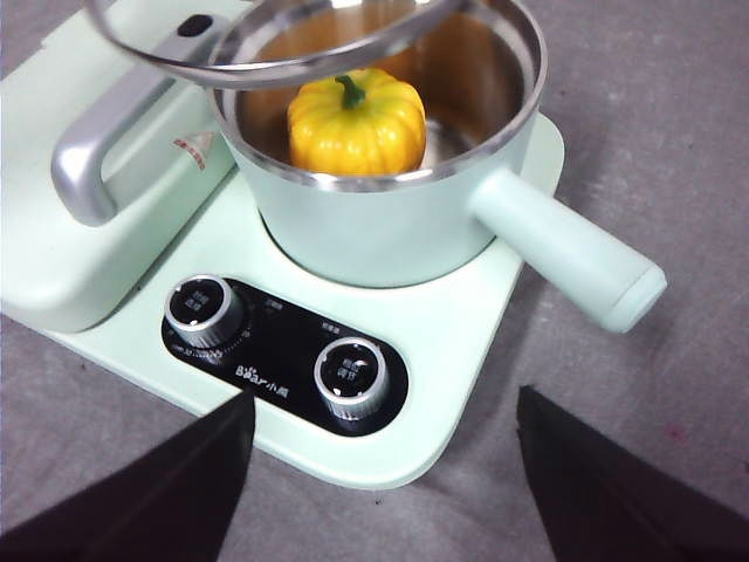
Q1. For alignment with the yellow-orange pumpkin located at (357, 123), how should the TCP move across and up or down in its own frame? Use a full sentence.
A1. The gripper should go 0.6 inches to the left and 1.9 inches up.

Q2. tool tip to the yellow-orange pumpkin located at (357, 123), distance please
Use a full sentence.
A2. Measured at the fingertips, my distance to the yellow-orange pumpkin located at (357, 123) is 7.6 inches.

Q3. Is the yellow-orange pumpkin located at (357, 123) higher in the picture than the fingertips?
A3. Yes.

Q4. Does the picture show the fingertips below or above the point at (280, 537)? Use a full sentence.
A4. In the picture, the fingertips are above the point at (280, 537).

